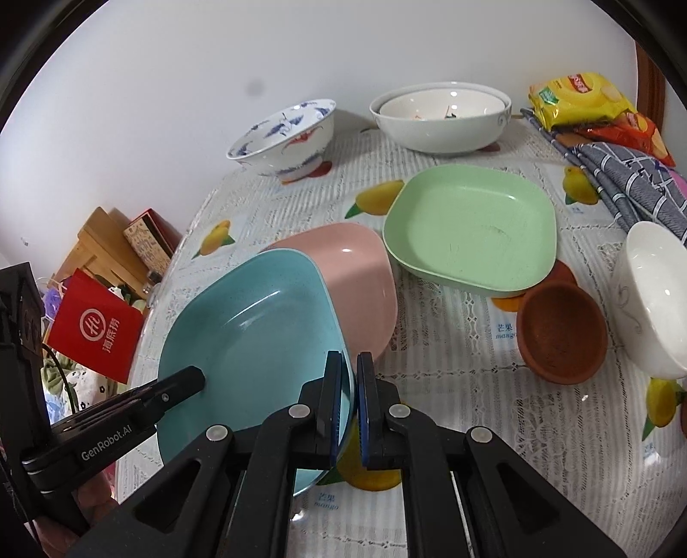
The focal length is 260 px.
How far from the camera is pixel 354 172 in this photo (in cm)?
32.7

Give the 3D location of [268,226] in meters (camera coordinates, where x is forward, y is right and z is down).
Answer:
(0.319, -0.102, -0.084)

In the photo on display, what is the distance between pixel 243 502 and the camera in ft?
0.132

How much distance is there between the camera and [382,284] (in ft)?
0.658

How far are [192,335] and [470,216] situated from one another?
0.265 m

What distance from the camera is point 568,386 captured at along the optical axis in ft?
0.413

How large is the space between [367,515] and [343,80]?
54.5cm

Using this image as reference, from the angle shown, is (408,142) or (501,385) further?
(408,142)

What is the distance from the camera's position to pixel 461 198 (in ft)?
0.804

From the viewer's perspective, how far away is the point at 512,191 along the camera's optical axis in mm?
221

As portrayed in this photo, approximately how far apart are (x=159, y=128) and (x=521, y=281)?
69.0 centimetres

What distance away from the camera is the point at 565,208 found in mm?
197

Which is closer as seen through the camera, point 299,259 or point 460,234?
point 299,259

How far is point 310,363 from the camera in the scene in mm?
148

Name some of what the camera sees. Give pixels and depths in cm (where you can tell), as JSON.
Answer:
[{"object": "checked cloth", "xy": [631, 180]}, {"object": "small white bowl", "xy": [652, 301]}, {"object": "teal square plate", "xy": [258, 326], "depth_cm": 18.0}, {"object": "crane-patterned bowl", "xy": [284, 133]}, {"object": "pink plate", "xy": [361, 279], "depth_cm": 21.3}, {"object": "green plate", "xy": [468, 232], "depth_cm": 22.0}]

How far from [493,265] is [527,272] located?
30mm

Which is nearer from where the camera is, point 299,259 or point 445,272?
point 299,259

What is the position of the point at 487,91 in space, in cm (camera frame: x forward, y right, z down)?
(26.7, 20.5, -29.9)
